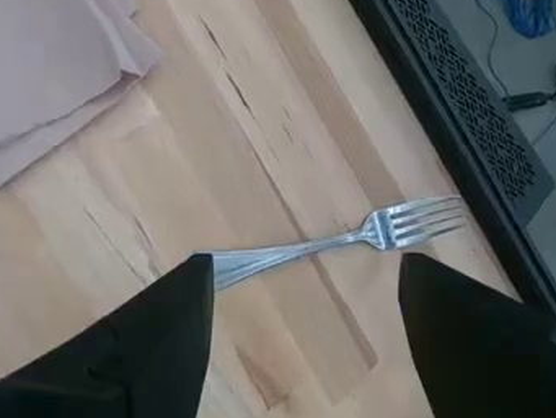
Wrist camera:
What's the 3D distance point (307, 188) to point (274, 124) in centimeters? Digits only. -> 4.6
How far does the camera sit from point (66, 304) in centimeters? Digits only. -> 25.4
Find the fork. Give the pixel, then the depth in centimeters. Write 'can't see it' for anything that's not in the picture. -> (338, 244), 33.9 centimeters
